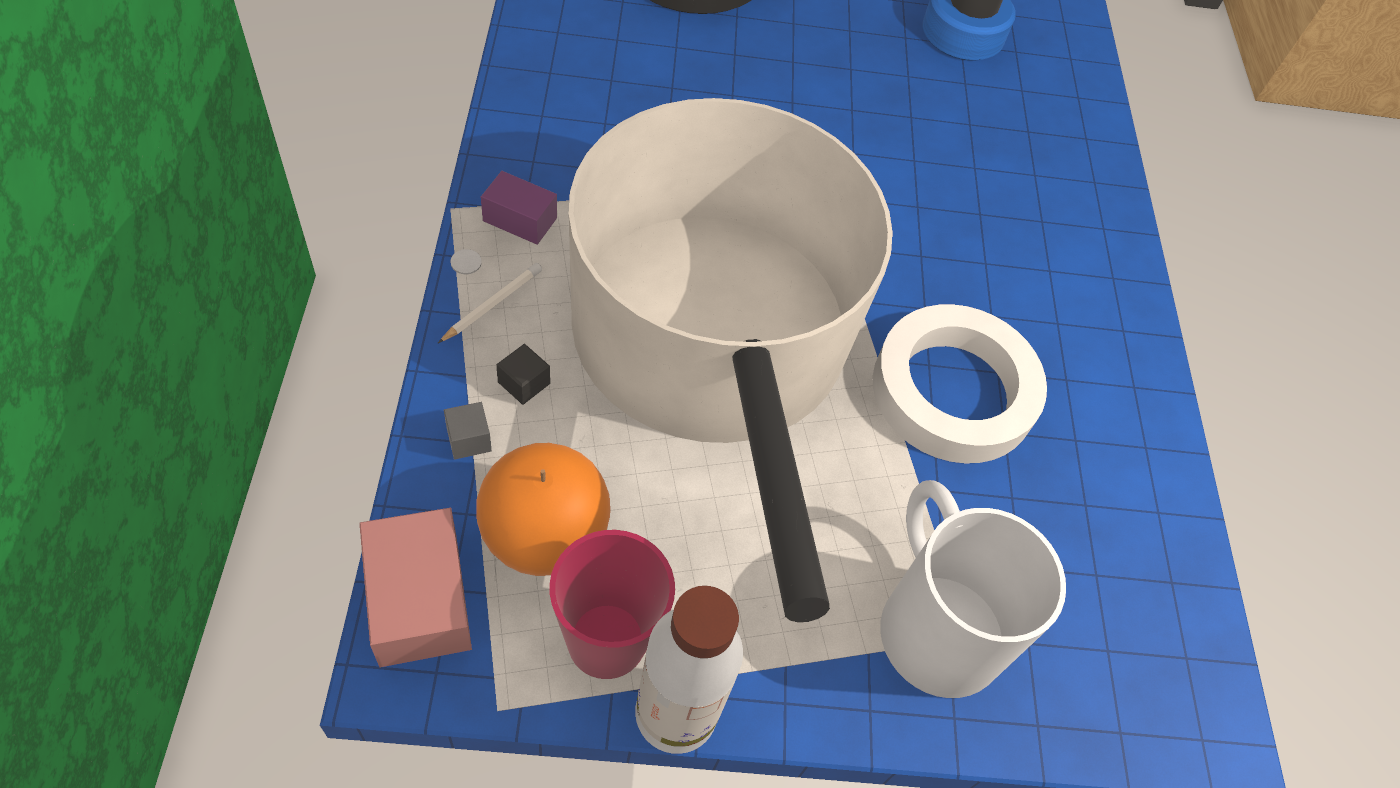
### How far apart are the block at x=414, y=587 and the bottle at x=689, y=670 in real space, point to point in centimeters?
18.0

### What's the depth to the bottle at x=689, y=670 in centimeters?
50.6

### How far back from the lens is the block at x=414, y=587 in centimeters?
60.0

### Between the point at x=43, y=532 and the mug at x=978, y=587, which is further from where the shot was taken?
point at x=43, y=532

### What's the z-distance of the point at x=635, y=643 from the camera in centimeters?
55.2

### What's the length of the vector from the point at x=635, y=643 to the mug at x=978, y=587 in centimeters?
23.3

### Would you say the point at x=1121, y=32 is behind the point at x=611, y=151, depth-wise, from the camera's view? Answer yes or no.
Yes.

